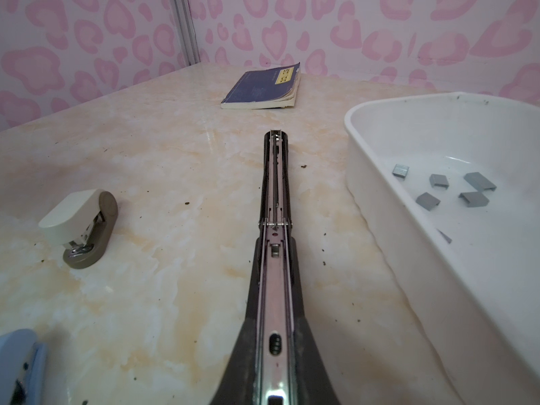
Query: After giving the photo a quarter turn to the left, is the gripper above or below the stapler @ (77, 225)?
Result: Above.
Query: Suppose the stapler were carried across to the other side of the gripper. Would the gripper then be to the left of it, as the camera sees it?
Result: Yes.
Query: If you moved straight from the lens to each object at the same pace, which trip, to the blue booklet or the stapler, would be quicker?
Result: The stapler.
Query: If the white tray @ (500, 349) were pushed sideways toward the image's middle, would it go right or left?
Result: Left.
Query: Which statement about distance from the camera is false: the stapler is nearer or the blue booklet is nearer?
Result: The blue booklet is nearer.
